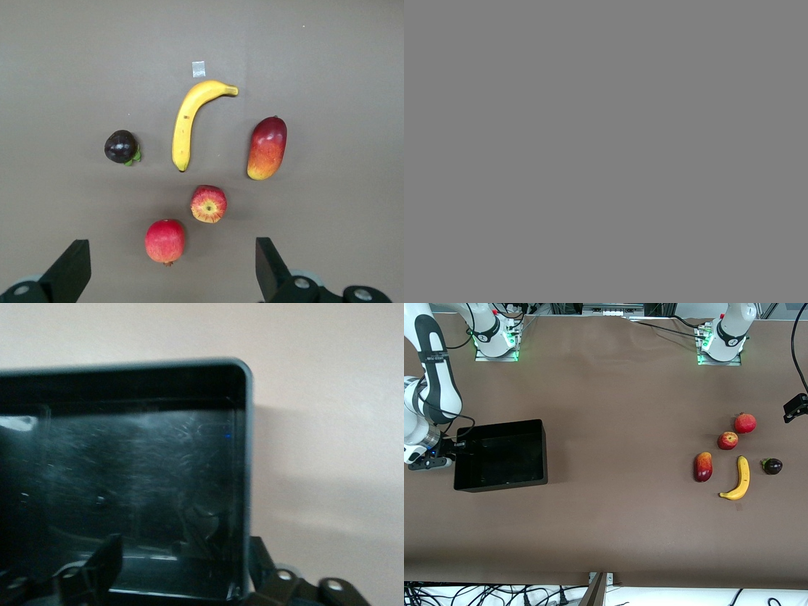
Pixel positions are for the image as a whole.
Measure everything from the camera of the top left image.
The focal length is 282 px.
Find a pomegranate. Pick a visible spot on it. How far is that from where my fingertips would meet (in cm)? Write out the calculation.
Where the fingertips would meet: pixel (174, 244), depth ≈ 16.4 cm
Pomegranate: pixel (164, 241), depth ≈ 50.7 cm
Forward = object depth − fingertip depth = 50.7 − 16.4 = 34.3 cm
Right of the fingertips ≈ -3.9 cm
Down from the fingertips ≈ 12.4 cm
Distance = √(forward² + right² + down²) = √(34.3² + (-3.9)² + 12.4²) = 36.7 cm
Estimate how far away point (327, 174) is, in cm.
55.2
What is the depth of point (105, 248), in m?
0.581
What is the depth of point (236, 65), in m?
0.543
